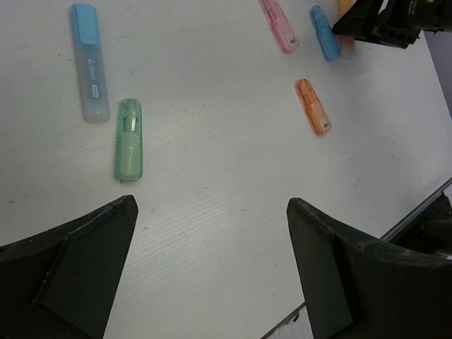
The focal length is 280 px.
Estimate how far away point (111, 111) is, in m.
0.288
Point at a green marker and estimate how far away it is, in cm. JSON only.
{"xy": [129, 151], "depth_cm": 28.0}
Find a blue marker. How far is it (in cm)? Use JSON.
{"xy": [85, 25], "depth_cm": 26.9}
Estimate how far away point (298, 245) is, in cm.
13.0
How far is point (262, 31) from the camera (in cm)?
38.3
